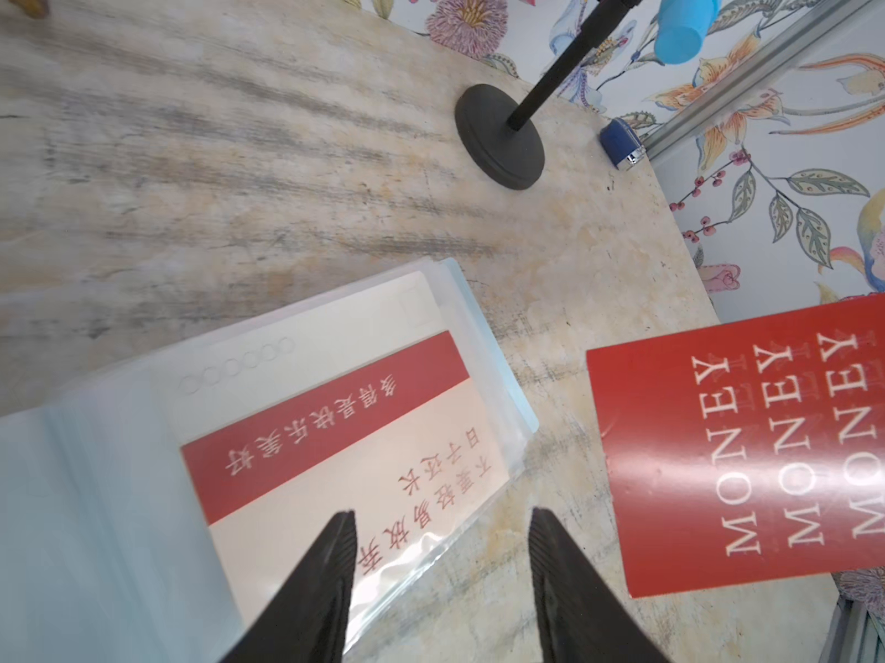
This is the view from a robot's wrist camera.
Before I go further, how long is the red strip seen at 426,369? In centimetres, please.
Probably 14.0 centimetres.
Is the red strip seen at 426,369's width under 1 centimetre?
no
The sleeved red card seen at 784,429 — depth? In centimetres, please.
13.1 centimetres or so.
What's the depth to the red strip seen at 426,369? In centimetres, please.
I'd estimate 21.3 centimetres.
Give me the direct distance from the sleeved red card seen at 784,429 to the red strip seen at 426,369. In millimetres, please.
154 millimetres or so.
